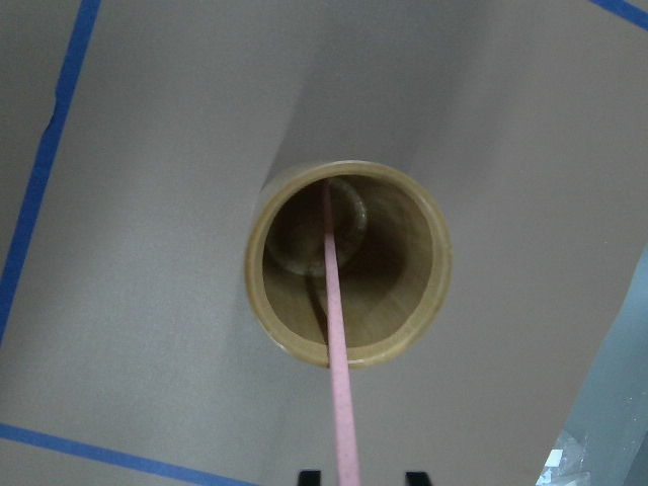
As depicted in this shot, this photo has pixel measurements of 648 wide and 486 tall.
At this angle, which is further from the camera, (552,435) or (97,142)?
(552,435)

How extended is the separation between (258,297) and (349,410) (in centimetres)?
5.4

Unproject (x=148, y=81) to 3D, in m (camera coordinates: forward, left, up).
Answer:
(0.275, 0.104, 0.094)

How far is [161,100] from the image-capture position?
278 mm

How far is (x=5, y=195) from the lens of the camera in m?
0.275

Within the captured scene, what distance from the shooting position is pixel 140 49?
27.1 cm

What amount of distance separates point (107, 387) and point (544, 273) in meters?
0.306

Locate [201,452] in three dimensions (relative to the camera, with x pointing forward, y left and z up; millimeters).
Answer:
(321, 85, -145)

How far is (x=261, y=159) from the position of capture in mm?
292

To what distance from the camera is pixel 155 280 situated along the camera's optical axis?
0.296 metres

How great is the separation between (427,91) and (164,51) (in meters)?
0.162

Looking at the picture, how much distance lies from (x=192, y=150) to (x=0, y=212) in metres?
0.118

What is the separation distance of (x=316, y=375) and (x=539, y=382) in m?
0.167

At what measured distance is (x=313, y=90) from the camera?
0.288 m

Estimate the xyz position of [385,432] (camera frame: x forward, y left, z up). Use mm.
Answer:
(338, -43, -138)

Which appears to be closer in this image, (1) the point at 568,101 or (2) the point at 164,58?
(2) the point at 164,58

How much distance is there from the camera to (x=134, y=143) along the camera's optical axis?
0.918ft

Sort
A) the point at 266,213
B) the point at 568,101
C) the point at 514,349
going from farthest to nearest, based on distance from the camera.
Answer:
the point at 514,349
the point at 568,101
the point at 266,213

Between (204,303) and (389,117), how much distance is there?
168mm

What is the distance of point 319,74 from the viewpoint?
28.7 centimetres

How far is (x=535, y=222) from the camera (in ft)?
1.063

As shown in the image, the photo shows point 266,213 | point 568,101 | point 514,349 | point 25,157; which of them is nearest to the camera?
point 266,213

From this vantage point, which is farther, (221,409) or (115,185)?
(221,409)
